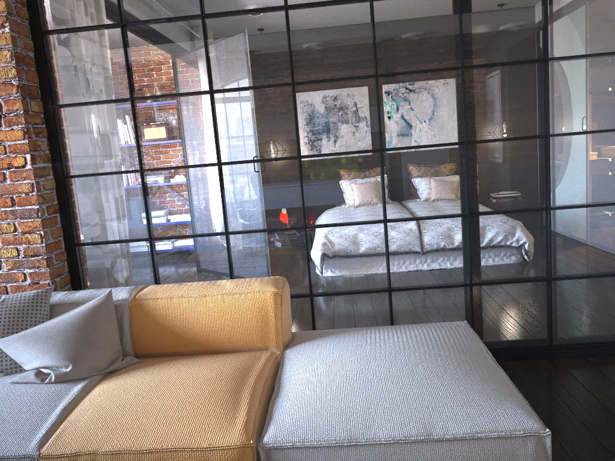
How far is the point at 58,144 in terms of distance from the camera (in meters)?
2.85

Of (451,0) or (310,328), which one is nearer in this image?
(451,0)

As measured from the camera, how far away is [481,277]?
284cm

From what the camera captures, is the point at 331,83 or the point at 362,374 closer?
the point at 362,374

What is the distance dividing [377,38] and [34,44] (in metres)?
1.77

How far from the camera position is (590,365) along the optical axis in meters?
2.76

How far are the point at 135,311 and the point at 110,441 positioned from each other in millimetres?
786

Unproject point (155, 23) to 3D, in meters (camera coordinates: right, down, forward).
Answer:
(-0.78, -1.08, 2.73)

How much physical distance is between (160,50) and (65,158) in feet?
2.56

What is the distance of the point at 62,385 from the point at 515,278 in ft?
7.29

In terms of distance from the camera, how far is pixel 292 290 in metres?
2.91

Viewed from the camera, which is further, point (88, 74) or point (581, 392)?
point (88, 74)

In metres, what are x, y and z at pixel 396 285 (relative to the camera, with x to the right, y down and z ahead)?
(0.48, 0.28, 2.88)

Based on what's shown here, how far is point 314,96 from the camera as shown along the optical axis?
8.99ft

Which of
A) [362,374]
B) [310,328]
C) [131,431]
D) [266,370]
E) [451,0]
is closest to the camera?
[131,431]

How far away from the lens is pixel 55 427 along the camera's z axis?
1.79 meters

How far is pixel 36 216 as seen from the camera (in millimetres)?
2714

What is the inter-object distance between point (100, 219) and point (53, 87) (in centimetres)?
73

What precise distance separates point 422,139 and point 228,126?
3.31 ft

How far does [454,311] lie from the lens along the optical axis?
2881 millimetres

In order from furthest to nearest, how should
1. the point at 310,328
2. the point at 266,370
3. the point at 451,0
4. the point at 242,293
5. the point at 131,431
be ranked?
the point at 310,328 > the point at 451,0 > the point at 242,293 > the point at 266,370 > the point at 131,431

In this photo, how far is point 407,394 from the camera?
179 centimetres

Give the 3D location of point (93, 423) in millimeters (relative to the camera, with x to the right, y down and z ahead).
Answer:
(-712, 631, 1771)
